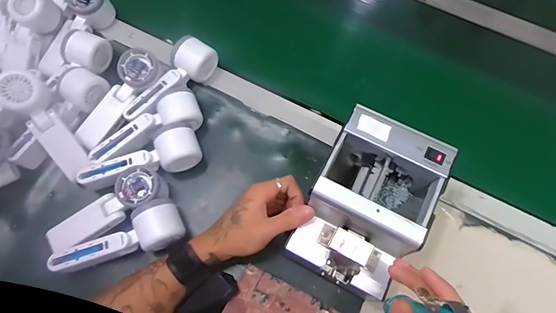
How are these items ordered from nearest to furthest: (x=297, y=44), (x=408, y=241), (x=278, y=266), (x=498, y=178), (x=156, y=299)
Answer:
(x=408, y=241)
(x=156, y=299)
(x=278, y=266)
(x=498, y=178)
(x=297, y=44)

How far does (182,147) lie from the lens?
0.512 metres

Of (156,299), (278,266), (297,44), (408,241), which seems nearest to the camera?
(408,241)

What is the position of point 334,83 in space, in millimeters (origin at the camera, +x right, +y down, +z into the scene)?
(206, -270, 1363)

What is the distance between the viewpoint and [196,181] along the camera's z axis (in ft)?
1.844

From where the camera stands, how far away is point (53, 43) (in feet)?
1.923

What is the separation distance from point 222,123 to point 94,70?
21.3cm

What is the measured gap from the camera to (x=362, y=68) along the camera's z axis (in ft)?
4.283

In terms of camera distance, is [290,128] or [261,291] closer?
[261,291]

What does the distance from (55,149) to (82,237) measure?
133 mm

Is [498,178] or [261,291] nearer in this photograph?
[261,291]

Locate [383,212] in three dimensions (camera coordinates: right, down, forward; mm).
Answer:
(109, 58, 383)

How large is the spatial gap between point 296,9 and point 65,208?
38.45 inches

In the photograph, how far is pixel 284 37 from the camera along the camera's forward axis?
1.273m

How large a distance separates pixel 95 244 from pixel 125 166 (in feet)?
0.346

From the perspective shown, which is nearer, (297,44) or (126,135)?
(126,135)

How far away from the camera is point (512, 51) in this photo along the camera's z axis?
76.3 centimetres

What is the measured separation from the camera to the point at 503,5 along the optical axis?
33.25 inches

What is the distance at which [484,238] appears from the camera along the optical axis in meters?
0.506

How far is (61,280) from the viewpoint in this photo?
52.4cm

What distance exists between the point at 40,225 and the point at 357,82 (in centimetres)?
107.1

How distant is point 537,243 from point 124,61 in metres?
0.634

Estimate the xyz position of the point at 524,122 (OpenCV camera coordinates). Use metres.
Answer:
(0.513, -0.071, 0.773)
